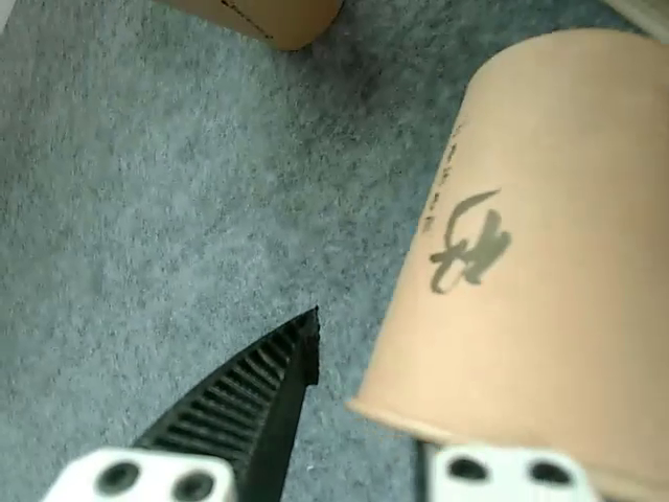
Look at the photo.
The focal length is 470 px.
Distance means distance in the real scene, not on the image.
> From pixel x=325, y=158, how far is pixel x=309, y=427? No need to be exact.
Close to 113 mm.
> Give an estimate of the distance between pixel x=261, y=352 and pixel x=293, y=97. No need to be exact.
131 mm
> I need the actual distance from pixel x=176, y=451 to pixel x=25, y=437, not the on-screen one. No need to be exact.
It comes to 354 mm.
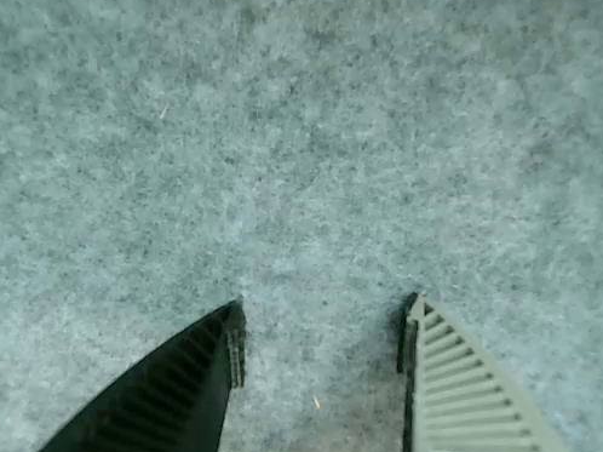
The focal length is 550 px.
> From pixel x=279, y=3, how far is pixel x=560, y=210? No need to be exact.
Close to 90 mm.
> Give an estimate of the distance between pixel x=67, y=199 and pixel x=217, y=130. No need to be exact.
45 mm
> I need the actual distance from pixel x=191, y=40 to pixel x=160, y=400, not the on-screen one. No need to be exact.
It comes to 87 mm.
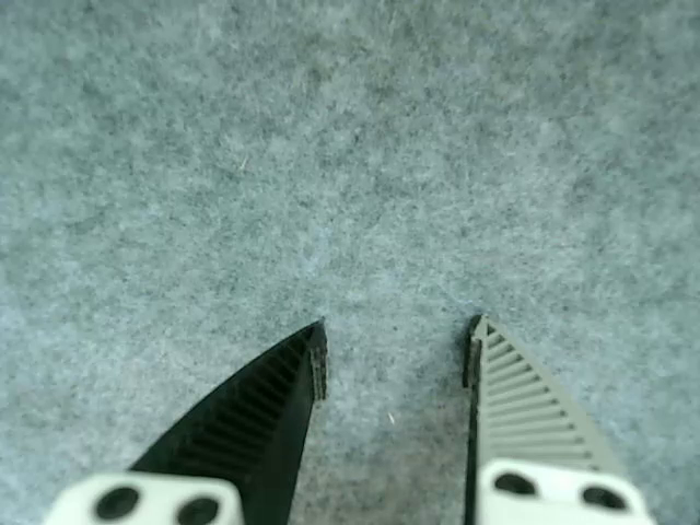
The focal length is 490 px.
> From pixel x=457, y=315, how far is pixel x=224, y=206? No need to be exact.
Close to 77 mm.
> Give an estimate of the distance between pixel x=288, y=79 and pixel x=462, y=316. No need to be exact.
86 mm
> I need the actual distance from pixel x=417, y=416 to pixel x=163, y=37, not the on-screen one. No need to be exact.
It comes to 135 mm.
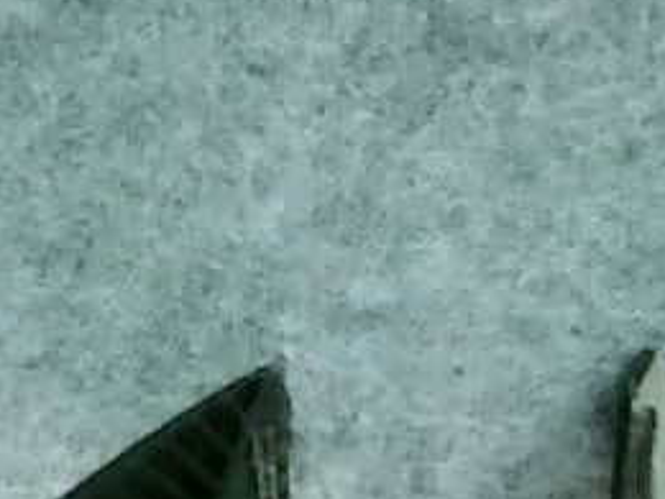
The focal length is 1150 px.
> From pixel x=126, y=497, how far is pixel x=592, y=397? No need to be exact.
Close to 69 mm.
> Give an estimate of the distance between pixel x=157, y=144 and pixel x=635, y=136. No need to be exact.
60 mm
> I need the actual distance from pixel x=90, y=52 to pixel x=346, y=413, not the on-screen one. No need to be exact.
It comes to 58 mm.
